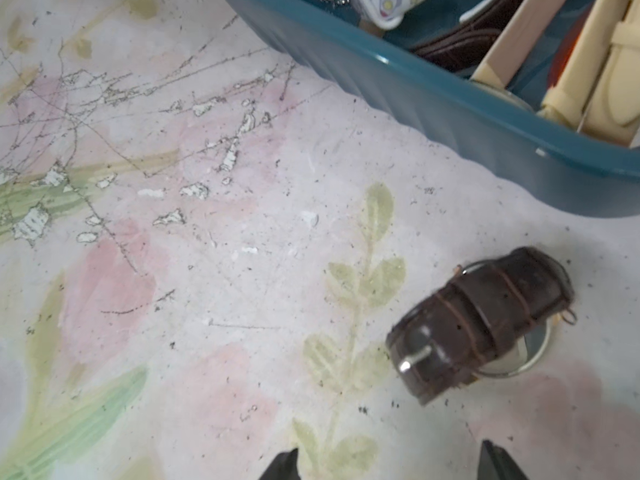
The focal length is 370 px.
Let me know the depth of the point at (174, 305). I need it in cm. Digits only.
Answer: 19.6
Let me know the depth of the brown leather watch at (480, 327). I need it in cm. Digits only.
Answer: 7.5
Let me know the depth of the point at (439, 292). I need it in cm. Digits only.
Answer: 8.0
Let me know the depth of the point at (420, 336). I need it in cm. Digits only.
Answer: 7.9
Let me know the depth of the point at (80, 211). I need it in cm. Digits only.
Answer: 24.1
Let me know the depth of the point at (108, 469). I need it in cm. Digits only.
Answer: 19.0
